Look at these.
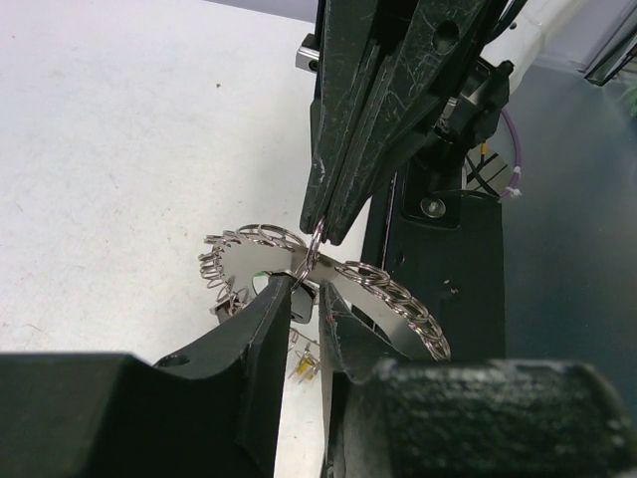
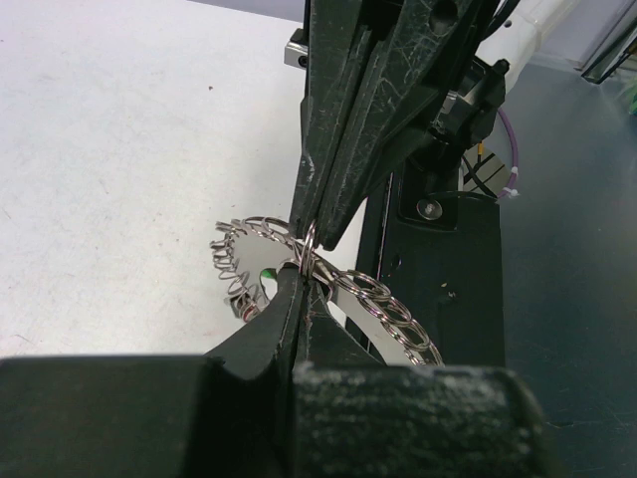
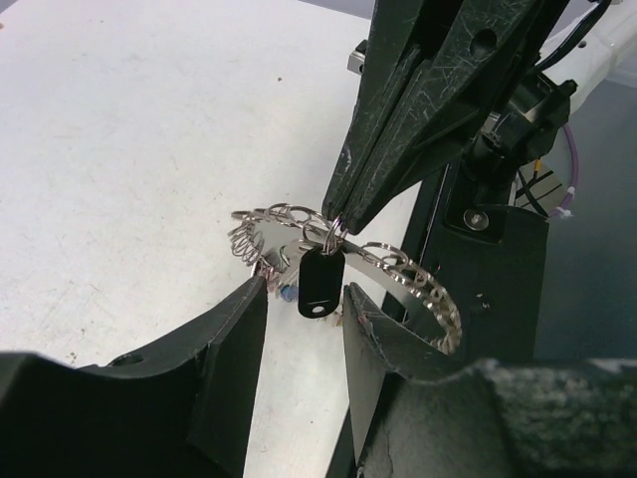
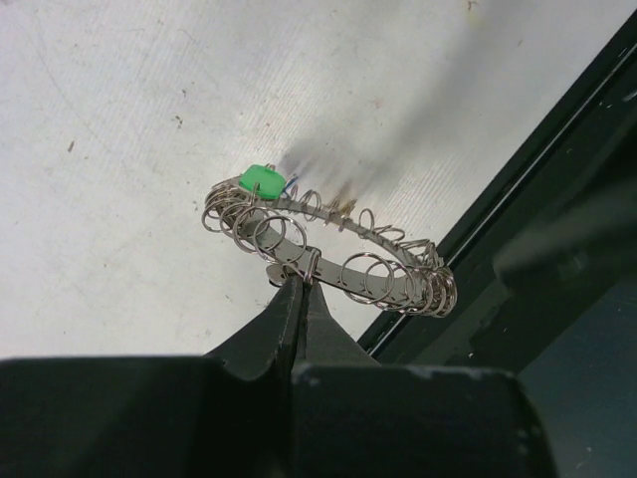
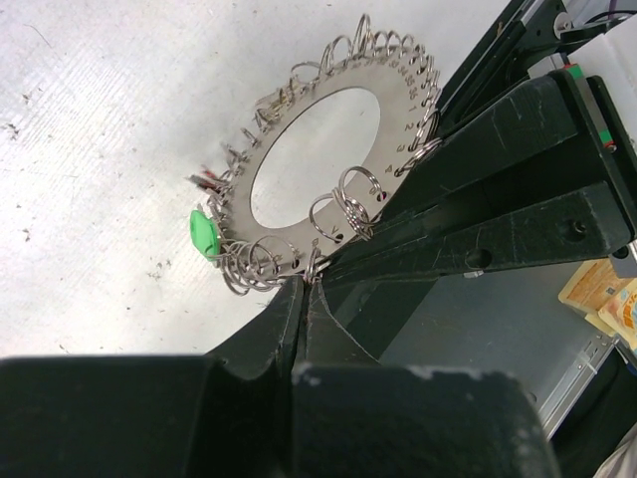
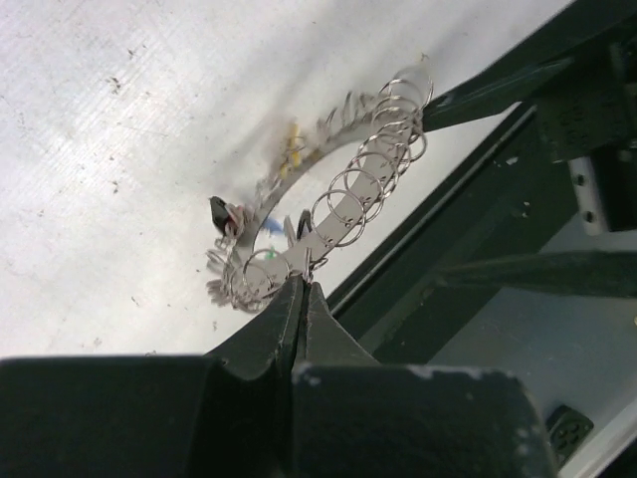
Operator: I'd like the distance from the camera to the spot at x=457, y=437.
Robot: ~3.0 centimeters
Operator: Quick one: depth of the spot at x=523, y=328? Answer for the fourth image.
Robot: ~39.4 centimeters
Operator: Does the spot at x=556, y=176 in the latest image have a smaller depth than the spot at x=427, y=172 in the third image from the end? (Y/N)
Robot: N
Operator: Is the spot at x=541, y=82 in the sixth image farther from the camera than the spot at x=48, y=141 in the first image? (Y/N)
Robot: N
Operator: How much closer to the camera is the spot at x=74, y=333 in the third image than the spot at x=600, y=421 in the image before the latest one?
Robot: 39.9 centimeters
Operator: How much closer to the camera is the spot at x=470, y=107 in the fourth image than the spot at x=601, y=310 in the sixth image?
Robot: 19.7 centimeters
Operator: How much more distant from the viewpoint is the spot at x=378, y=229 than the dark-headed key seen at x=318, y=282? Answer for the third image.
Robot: ~27.4 centimeters
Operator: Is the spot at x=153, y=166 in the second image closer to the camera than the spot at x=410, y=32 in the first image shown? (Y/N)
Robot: N
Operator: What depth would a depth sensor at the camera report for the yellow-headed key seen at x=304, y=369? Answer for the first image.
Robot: ~36.3 centimeters
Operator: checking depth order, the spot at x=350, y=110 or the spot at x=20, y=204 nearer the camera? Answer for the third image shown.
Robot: the spot at x=20, y=204
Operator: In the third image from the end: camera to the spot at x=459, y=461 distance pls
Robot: ~2.9 centimeters
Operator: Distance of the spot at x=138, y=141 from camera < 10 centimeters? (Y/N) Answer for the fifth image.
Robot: N
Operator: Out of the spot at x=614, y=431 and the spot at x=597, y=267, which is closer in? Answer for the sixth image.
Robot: the spot at x=597, y=267
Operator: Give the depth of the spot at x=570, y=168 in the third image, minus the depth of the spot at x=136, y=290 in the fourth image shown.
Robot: 8.9 centimeters
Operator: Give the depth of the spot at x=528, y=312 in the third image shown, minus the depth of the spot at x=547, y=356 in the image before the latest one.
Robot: -21.6 centimeters
